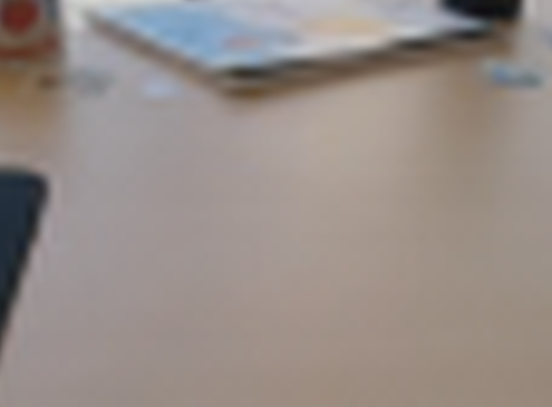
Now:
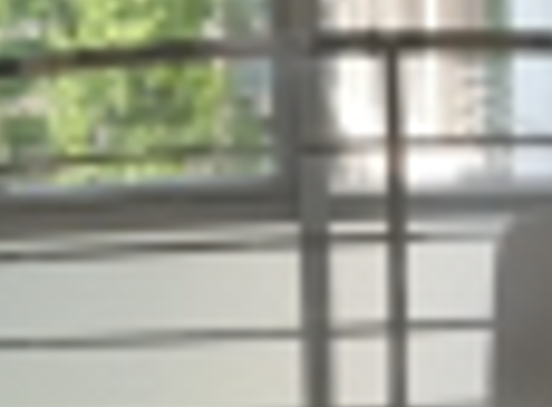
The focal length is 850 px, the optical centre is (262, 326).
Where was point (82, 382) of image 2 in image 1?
out of view
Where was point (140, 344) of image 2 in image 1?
out of view
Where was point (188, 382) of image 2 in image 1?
hidden
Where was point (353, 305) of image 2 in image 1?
out of view
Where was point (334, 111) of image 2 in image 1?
out of view
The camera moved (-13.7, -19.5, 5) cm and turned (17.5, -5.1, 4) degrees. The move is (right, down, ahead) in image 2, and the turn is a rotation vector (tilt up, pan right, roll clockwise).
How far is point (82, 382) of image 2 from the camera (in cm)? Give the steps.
Match in image 1: out of view, so can't triangulate
Depth by eye: about 199.7 cm
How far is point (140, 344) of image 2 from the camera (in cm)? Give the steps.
Match in image 1: out of view, so can't triangulate
Depth by eye: about 195.3 cm
